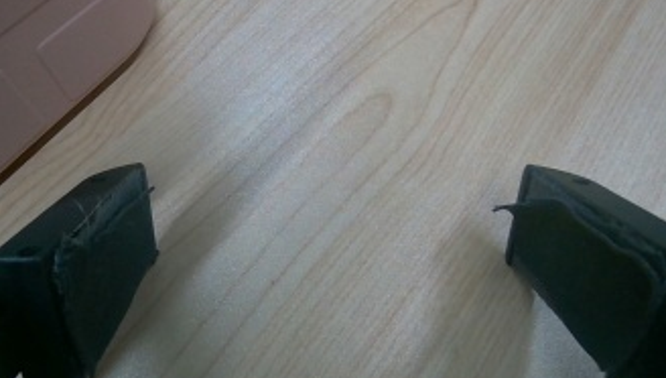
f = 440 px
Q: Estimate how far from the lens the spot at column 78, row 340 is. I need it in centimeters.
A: Approximately 6.3 centimeters.
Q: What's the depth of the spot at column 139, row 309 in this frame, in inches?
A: Approximately 3.7 inches.
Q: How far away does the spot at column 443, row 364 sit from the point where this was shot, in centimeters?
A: Approximately 9.5 centimeters.
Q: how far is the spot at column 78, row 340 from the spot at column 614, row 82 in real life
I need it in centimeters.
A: Approximately 14.6 centimeters.
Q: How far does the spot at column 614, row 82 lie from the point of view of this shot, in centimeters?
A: Approximately 13.1 centimeters.
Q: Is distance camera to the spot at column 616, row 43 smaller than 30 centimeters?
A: Yes.
